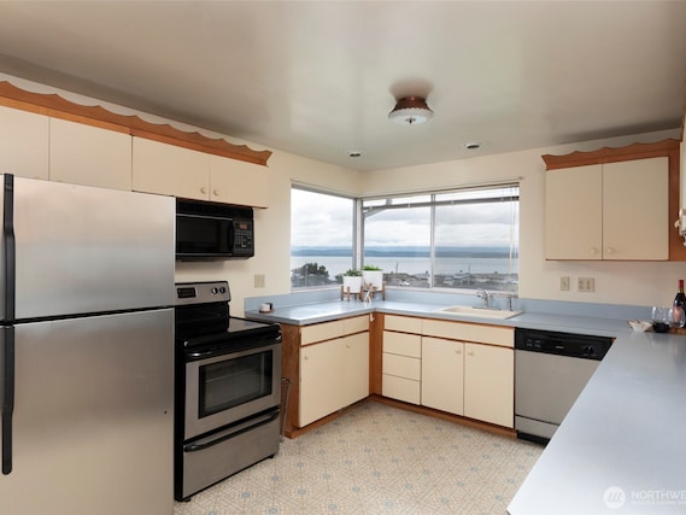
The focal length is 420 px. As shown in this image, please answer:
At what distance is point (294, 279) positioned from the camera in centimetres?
386

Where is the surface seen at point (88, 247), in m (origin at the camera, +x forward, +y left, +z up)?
(1.72, 1.06, 0.04)

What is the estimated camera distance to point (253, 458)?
2.60 metres

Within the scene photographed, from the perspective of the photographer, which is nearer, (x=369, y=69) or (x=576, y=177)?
(x=369, y=69)

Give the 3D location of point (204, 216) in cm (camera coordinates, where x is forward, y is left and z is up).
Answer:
(273, 91, 27)

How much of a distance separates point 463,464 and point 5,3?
3.26 meters

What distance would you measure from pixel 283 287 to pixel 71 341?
2038 millimetres

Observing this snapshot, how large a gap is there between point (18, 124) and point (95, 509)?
1.70 meters

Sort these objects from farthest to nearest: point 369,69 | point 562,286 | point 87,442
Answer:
point 562,286, point 369,69, point 87,442

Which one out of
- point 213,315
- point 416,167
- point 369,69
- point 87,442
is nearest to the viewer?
point 87,442

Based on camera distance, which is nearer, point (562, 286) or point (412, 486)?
point (412, 486)

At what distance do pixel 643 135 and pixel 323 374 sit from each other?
288cm

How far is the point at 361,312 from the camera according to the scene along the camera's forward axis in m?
3.54

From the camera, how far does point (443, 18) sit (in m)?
1.63

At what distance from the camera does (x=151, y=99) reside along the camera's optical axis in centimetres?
245

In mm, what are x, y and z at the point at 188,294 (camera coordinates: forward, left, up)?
(2705, 1005, -243)

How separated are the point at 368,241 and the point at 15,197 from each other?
3.45m

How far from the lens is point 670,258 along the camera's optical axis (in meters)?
2.78

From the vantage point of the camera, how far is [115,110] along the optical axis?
250 centimetres

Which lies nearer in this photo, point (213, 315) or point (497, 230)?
point (213, 315)

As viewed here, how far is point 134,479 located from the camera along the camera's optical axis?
189 centimetres

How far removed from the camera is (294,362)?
118 inches

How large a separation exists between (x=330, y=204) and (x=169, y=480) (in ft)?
9.55
